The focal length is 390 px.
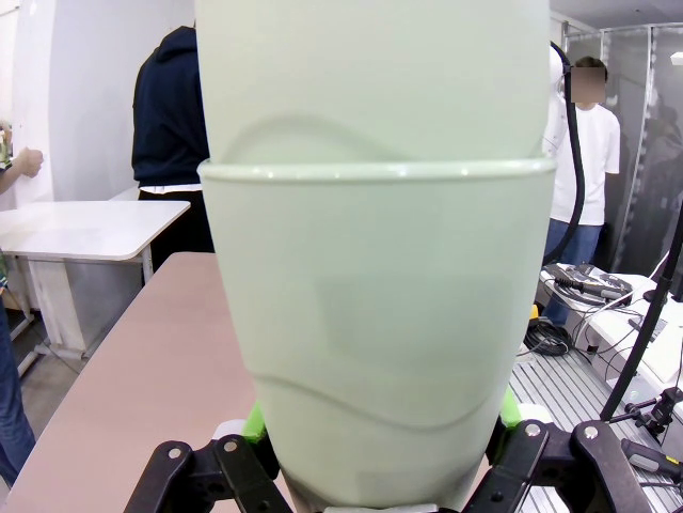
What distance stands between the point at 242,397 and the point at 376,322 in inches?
20.13

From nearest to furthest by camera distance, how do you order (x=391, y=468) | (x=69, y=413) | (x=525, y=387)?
(x=391, y=468) → (x=69, y=413) → (x=525, y=387)

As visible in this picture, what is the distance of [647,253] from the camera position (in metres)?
2.45

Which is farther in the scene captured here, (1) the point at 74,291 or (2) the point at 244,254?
(1) the point at 74,291

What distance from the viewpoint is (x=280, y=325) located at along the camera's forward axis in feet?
0.25

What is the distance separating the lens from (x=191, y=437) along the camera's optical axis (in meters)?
0.44

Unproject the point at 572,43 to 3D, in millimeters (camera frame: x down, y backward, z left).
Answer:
(-2264, -3009, -2337)

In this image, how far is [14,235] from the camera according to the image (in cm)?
100.9

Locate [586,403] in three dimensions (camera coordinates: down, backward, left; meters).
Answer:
(0.317, -0.726, -0.554)

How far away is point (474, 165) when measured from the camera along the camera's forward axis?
0.199 feet

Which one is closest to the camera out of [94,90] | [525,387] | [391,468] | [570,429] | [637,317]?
[391,468]

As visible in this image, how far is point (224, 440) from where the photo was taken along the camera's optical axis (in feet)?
0.32

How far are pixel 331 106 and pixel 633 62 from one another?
366.5cm

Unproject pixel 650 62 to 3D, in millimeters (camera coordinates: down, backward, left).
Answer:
(-1617, -2062, -2453)

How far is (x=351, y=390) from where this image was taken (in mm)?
77

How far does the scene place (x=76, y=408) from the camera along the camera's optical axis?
16.99 inches

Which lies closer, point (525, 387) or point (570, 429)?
point (570, 429)

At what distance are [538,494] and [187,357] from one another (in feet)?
2.08

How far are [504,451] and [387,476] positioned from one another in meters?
0.03

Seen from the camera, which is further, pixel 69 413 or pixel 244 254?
pixel 69 413

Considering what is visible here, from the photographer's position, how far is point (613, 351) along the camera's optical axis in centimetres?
78.2

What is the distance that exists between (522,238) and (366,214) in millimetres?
31
